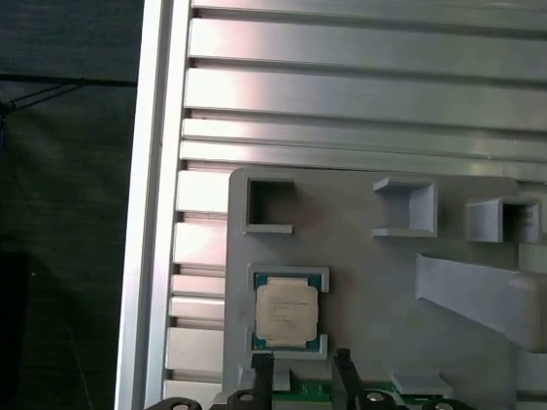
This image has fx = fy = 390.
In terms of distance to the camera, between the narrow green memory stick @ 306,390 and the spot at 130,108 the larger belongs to the spot at 130,108.
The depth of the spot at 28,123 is 1198 mm.
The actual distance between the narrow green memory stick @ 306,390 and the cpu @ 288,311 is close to 56 mm.
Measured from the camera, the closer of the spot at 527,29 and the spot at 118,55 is the spot at 527,29.
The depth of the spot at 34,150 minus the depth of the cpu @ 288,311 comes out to 925 mm.
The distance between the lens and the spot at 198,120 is 302 mm.
